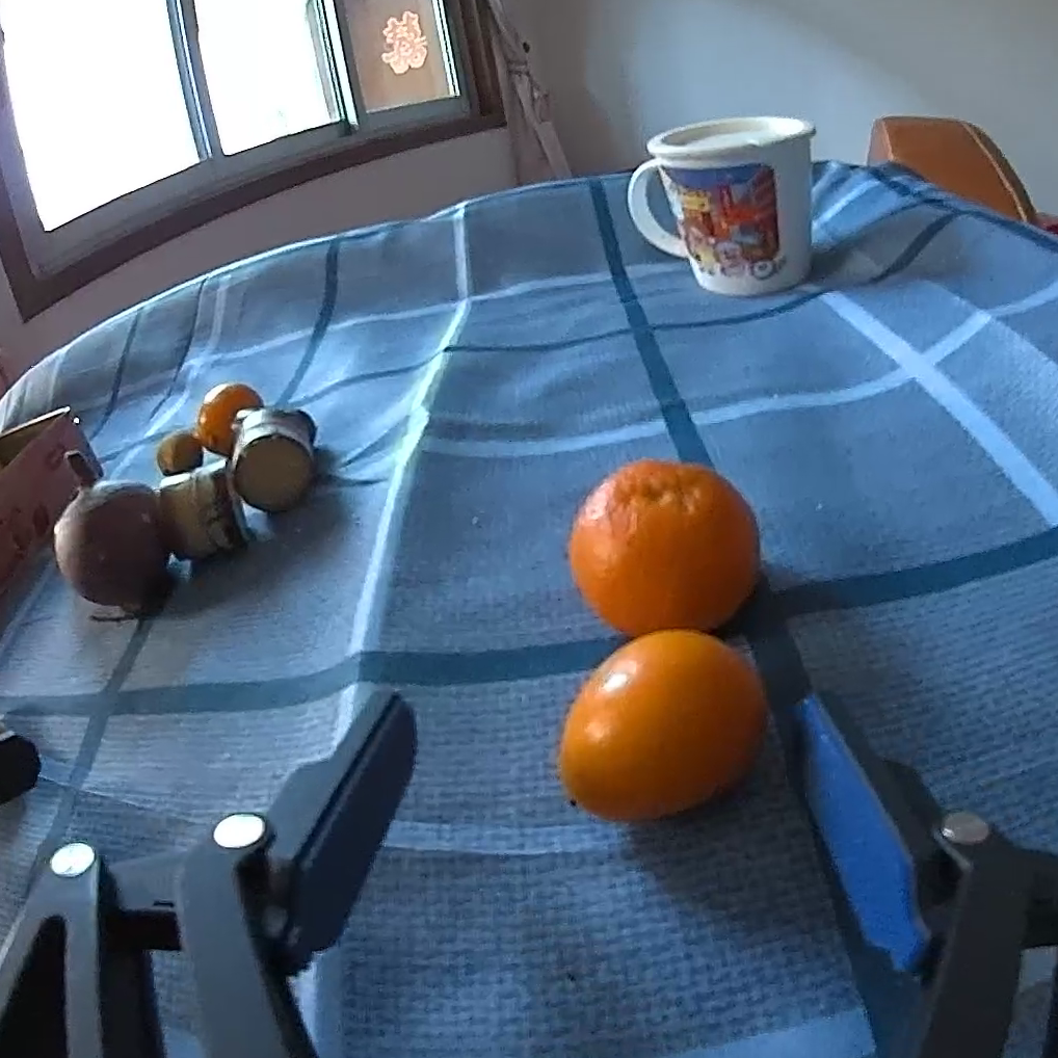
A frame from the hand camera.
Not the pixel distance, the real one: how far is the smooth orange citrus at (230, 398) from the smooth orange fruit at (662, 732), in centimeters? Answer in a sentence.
A string stretched from the smooth orange citrus at (230, 398) to the smooth orange fruit at (662, 732) would measure 27.6 cm.
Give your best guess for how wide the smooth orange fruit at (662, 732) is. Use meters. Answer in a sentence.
Measured across, the smooth orange fruit at (662, 732) comes to 0.041 m.
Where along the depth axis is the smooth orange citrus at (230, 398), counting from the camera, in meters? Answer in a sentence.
The depth of the smooth orange citrus at (230, 398) is 0.273 m.
